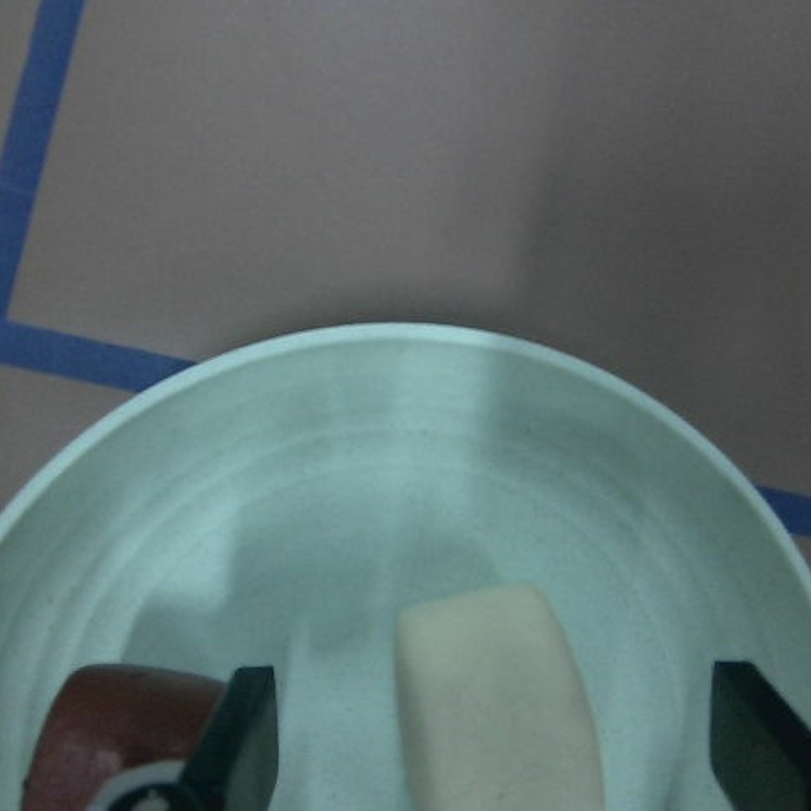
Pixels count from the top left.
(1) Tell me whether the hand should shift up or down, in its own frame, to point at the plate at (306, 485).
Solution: Move the gripper up.
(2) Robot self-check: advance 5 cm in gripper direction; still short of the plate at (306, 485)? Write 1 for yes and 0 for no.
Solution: 0
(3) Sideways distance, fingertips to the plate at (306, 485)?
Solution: Approximately 40 mm left.
